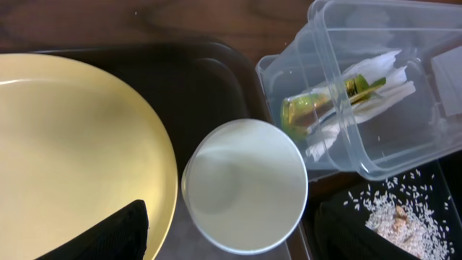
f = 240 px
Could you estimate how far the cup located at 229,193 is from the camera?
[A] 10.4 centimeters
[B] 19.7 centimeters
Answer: B
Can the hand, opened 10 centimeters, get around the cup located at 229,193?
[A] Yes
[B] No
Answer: A
